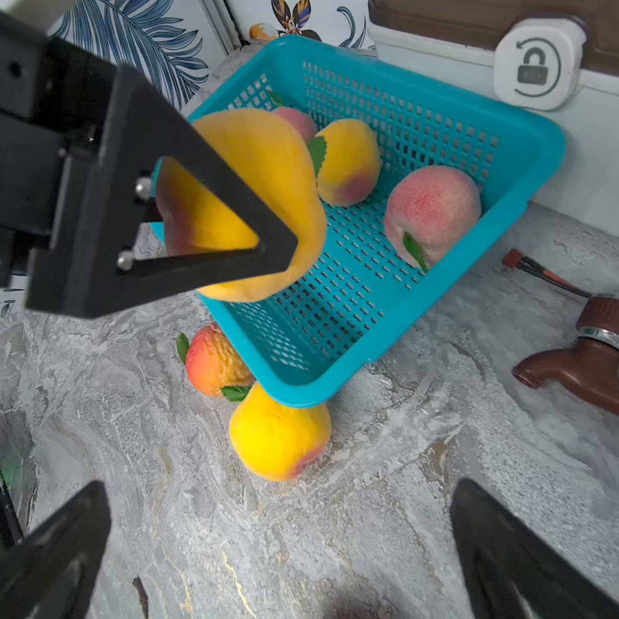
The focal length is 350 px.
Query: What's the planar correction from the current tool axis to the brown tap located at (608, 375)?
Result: The in-plane displacement from the gripper axis to the brown tap located at (608, 375) amounts to 8.7 inches to the right and 2.3 inches down.
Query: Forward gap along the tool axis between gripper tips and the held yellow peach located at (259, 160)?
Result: The forward offset of the held yellow peach located at (259, 160) from the gripper's fingertips along the tool axis is 3.7 inches.
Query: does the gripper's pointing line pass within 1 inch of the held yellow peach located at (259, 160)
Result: no
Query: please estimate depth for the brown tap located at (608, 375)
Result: In this image, the depth of the brown tap located at (608, 375) is roughly 9.3 inches.
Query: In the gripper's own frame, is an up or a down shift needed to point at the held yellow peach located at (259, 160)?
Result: To aim directly at the held yellow peach located at (259, 160), the end effector must shift, in its own frame, up.
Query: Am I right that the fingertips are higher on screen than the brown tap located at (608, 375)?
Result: No.
